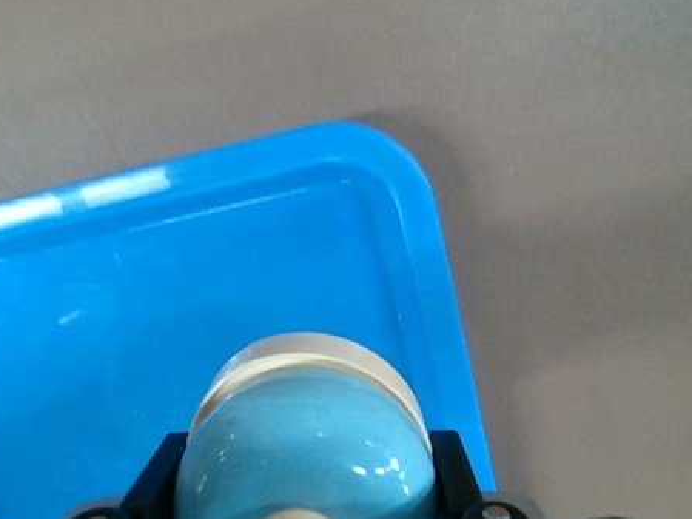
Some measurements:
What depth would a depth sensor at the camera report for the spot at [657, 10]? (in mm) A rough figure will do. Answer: 219 mm.
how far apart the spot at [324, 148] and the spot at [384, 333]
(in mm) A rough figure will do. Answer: 89 mm.
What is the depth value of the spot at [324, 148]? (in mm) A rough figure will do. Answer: 210 mm.
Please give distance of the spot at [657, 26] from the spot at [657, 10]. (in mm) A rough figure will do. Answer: 6 mm.
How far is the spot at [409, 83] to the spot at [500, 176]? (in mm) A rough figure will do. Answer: 52 mm.
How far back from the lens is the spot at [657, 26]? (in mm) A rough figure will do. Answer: 221 mm.
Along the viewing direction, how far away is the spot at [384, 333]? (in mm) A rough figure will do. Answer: 258 mm.
